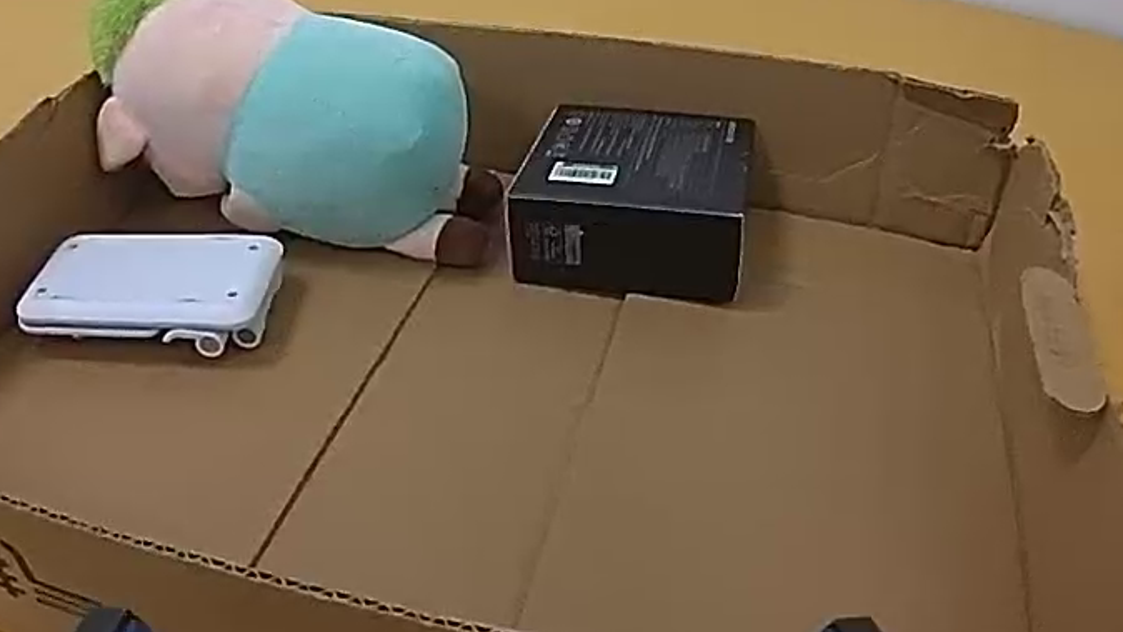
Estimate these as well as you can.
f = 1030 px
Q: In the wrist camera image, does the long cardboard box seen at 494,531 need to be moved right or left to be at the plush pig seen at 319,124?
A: left
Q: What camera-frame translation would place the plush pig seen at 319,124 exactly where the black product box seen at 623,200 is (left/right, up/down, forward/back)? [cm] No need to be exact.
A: right by 13, down by 3, back by 0
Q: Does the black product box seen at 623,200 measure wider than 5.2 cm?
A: yes
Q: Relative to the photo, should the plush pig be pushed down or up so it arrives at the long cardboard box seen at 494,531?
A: down
